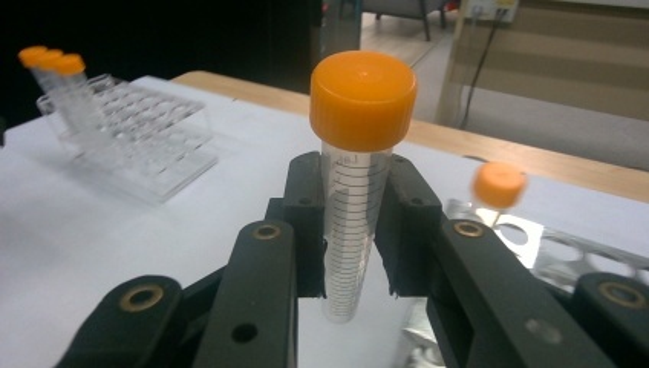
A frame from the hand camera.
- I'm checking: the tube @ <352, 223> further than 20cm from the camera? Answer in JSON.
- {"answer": false}
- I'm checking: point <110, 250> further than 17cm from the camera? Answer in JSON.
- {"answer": true}
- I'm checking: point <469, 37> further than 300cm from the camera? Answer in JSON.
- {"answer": false}
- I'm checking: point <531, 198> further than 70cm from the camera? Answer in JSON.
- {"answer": false}
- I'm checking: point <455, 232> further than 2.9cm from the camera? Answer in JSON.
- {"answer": true}
